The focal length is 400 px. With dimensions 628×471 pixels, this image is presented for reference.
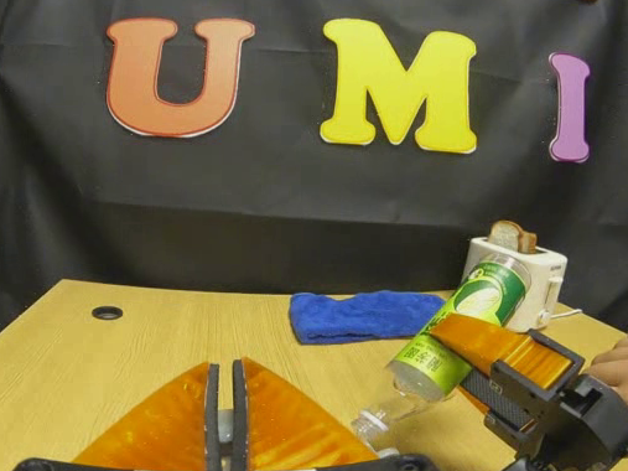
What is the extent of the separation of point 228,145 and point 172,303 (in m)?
0.352

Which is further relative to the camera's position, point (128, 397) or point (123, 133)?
point (123, 133)

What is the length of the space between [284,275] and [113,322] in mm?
345

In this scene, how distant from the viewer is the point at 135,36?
66.8 centimetres

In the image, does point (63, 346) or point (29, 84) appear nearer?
point (63, 346)

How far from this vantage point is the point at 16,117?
62.4 cm

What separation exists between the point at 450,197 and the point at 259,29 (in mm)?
558

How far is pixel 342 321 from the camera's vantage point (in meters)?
0.636

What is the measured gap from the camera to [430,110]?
0.765m

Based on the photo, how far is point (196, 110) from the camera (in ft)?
2.312

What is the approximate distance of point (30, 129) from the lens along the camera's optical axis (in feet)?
2.083

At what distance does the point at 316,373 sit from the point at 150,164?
1.712 ft

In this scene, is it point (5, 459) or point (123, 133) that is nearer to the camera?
point (5, 459)

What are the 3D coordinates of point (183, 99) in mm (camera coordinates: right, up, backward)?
(-246, 302, -699)

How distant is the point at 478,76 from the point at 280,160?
0.503 m

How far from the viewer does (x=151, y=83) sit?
26.94 inches

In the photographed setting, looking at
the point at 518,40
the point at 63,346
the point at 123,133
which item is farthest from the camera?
the point at 518,40

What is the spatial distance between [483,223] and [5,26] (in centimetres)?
119.6

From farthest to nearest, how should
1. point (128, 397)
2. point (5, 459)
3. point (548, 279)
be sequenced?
1. point (548, 279)
2. point (128, 397)
3. point (5, 459)

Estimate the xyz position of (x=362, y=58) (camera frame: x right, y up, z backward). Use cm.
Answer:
(11.5, 39.8, -72.9)

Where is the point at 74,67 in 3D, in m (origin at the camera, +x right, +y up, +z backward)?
(-0.481, 0.398, -0.641)

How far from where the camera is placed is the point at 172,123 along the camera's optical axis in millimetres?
698

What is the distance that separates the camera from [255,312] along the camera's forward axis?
0.688 meters
